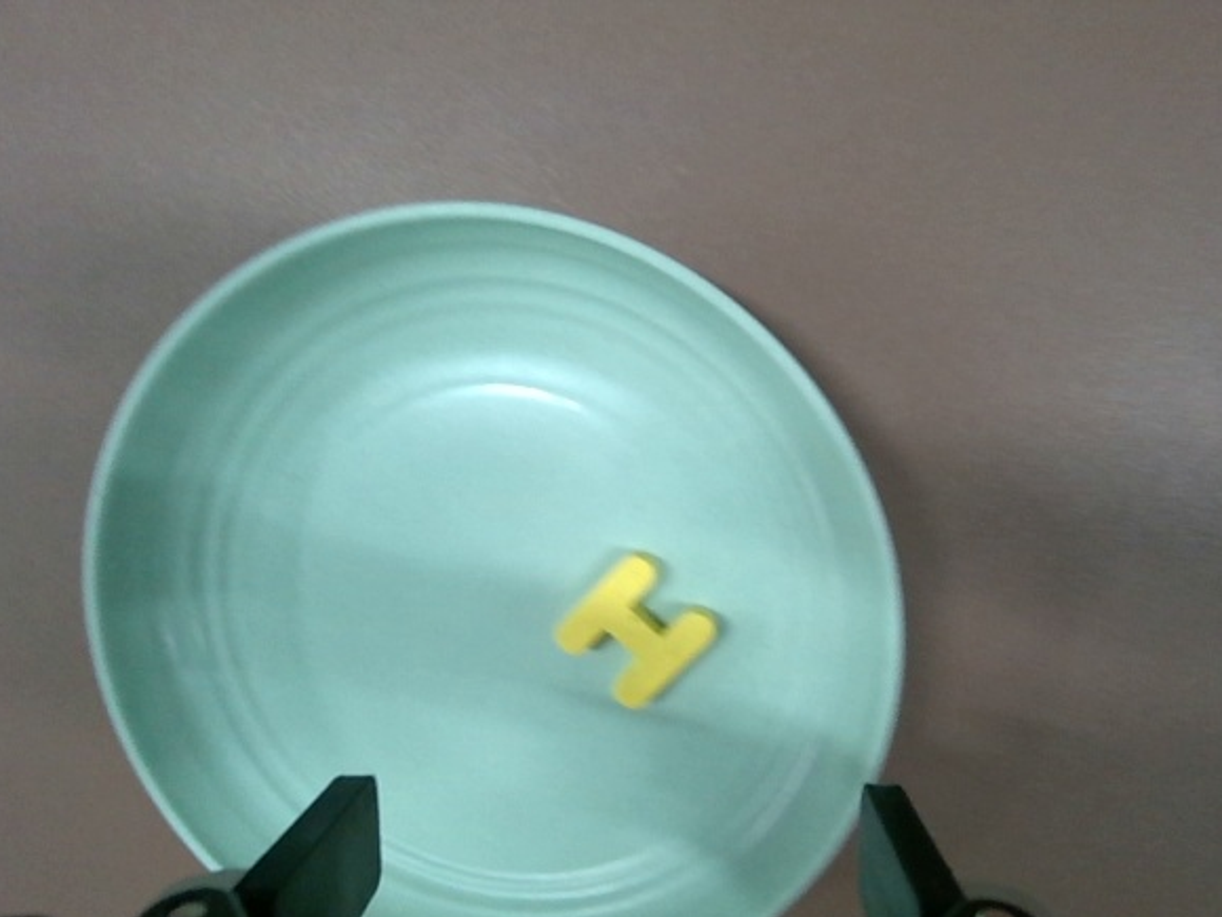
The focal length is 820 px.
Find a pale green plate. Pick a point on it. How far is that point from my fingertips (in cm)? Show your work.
Where the fingertips would meet: pixel (621, 823), depth ≈ 16.4 cm
Pale green plate: pixel (247, 485), depth ≈ 21.5 cm
Ahead = object depth − fingertip depth = 21.5 − 16.4 = 5.1 cm
Right of the fingertips ≈ -10.2 cm
Down from the fingertips ≈ -7.0 cm
Total distance = √(ahead² + right² + down²) = √(5.1² + (-10.2)² + (-7.0)²) = 13.4 cm
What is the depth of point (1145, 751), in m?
0.209
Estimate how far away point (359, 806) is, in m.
0.141
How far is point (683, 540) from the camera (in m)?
0.207
